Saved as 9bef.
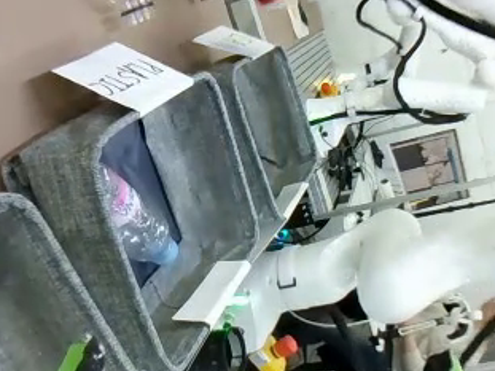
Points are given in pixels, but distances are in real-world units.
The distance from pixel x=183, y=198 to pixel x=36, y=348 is 340mm.
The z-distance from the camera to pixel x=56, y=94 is 569mm.
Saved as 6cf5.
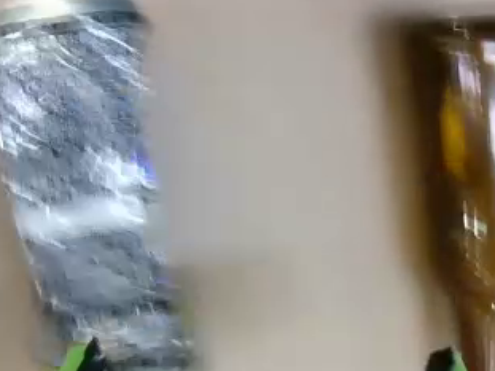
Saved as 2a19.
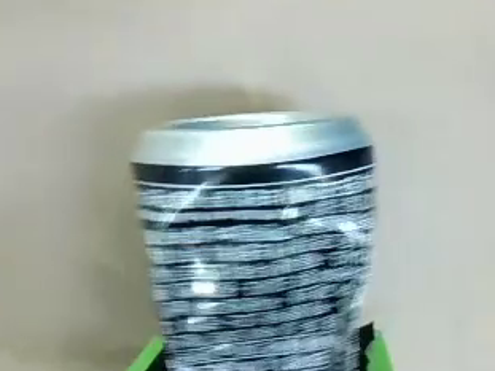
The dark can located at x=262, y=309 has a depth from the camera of 118mm.
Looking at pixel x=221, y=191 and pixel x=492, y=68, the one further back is pixel x=492, y=68.
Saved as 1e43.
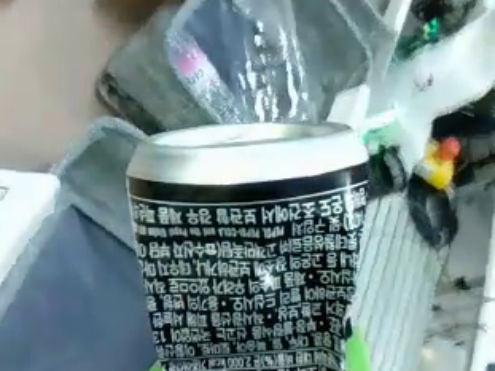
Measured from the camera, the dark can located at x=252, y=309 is 117mm away.
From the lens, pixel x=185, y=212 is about 112mm away.
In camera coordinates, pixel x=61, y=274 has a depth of 445mm.
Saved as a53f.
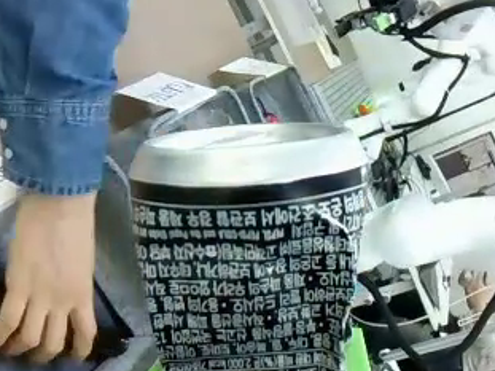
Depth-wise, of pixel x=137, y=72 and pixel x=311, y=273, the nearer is pixel x=311, y=273.
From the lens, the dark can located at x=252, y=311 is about 113mm away.
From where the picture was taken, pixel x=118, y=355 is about 602mm away.
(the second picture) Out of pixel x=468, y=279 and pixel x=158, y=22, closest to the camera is pixel x=158, y=22.
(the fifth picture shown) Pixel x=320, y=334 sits 115mm from the camera.
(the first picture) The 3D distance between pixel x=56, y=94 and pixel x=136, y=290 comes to 248mm.
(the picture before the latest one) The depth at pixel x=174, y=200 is 112mm.
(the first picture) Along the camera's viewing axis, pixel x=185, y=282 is 651mm out.
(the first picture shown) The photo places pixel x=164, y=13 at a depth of 867mm.
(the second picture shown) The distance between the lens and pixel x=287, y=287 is 212mm.
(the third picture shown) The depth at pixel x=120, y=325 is 144mm.
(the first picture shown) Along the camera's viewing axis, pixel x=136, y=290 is 434mm out.
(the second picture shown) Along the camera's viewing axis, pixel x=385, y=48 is 234mm out.
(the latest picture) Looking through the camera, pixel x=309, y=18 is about 2403mm away.
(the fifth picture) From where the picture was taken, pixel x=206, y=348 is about 117mm away.
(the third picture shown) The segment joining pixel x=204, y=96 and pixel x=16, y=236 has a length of 59mm.
